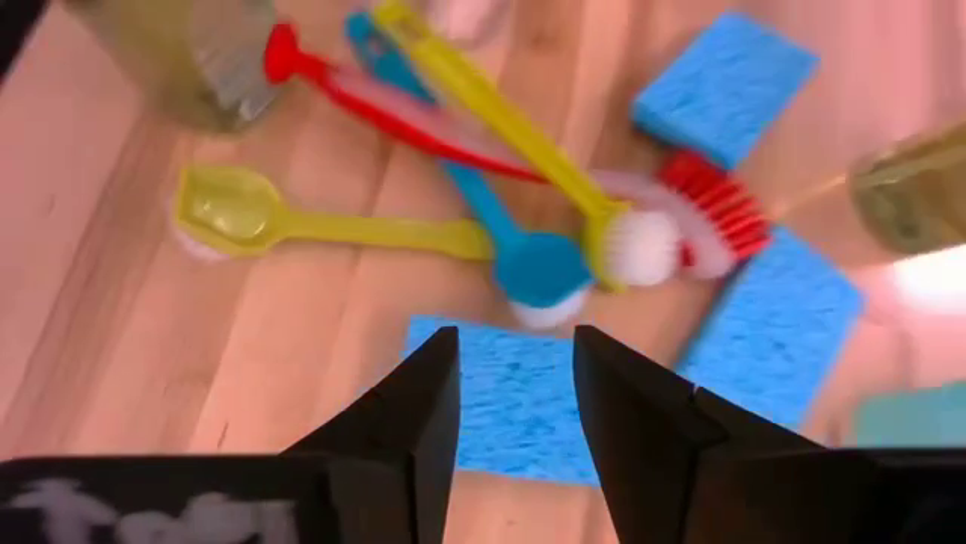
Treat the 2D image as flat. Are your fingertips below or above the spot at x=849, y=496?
In the 2D image, the fingertips are above the spot at x=849, y=496.
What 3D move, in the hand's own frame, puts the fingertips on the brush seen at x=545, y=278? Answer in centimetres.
It's 1.8 cm right, 2.5 cm down and 10.9 cm forward.
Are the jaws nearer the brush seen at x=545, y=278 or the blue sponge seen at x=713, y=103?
I'd say the brush.
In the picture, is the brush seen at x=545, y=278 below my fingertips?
No.
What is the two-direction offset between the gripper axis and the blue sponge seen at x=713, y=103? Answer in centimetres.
Shift 11.3 cm right and 4.7 cm up.
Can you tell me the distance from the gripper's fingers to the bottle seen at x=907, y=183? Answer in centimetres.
The gap is 28.2 cm.
